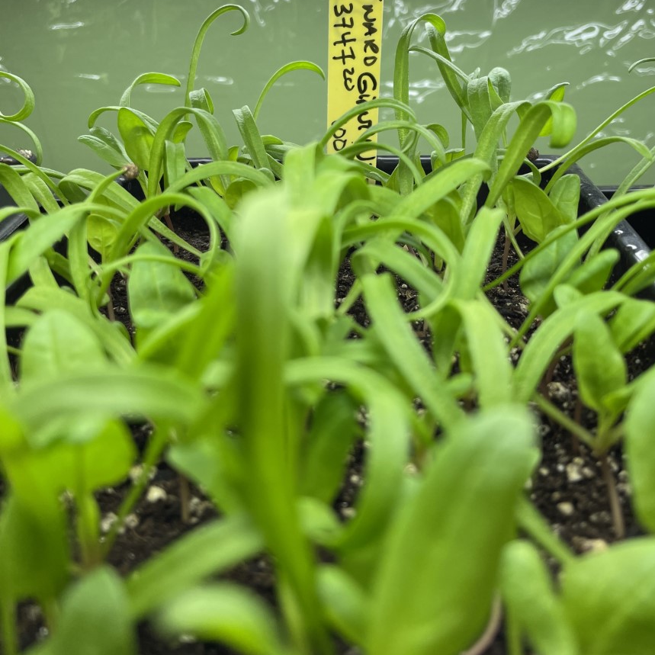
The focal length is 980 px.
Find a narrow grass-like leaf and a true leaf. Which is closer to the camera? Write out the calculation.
Narrow grass-like leaf: at (407, 351), depth ~ 17.8 cm
True leaf: at (634, 598), depth ~ 13.4 cm
Depths: 13.4 < 17.8
Closer to the camera: true leaf
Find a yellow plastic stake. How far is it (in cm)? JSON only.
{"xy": [355, 33], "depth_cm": 31.5}
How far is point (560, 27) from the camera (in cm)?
41.1
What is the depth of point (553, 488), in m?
0.205
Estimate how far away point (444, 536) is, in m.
0.131
